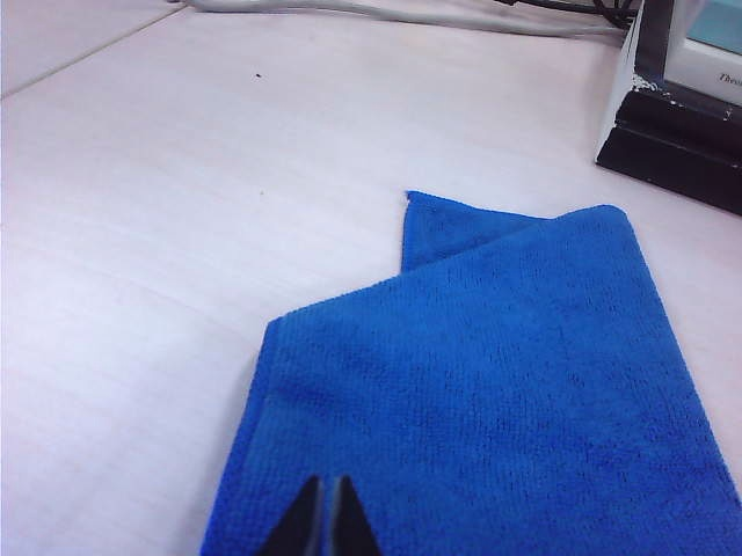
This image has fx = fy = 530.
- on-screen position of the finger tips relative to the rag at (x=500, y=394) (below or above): Below
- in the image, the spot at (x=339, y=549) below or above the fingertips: Below
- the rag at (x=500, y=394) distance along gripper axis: 0.078 metres
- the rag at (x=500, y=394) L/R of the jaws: Right
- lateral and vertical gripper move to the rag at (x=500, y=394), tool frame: Right by 0.051 metres, then down by 0.053 metres
